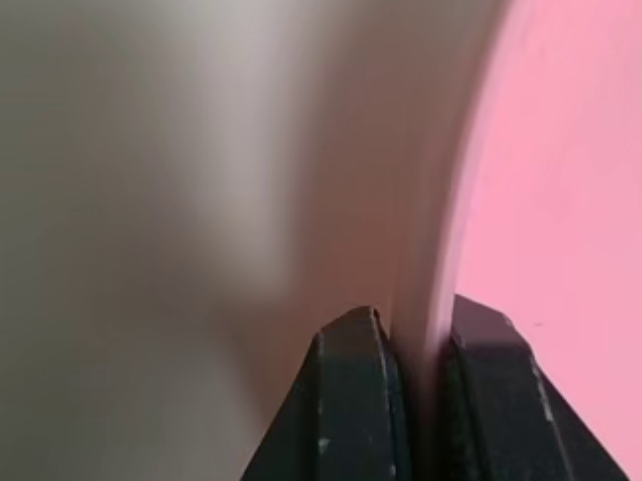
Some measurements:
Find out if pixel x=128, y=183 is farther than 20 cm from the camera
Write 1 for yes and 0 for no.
0
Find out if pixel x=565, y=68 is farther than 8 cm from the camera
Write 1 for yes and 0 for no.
1
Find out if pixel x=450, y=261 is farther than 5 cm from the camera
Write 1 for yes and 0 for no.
1
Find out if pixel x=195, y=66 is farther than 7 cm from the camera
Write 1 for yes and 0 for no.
1
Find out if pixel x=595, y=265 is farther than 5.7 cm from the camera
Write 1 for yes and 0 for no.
1
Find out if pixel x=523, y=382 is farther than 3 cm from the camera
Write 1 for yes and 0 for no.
1
